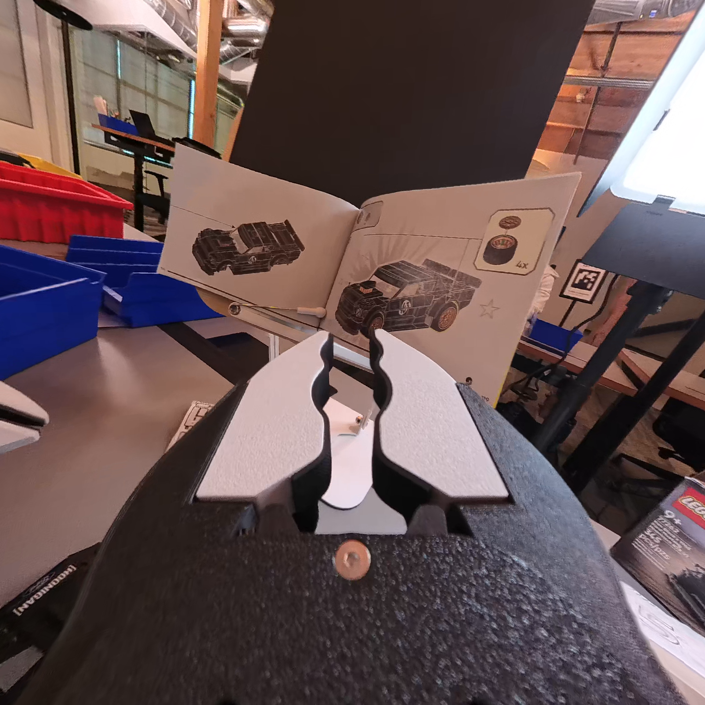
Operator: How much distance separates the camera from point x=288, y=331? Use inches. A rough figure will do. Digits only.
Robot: 12
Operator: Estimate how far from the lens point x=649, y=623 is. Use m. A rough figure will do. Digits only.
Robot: 0.25
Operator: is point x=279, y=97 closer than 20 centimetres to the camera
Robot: No
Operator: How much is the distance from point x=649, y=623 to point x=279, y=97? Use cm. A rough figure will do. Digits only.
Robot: 59
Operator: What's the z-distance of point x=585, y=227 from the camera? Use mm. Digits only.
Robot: 3424
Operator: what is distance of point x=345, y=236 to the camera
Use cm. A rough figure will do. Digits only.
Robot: 28
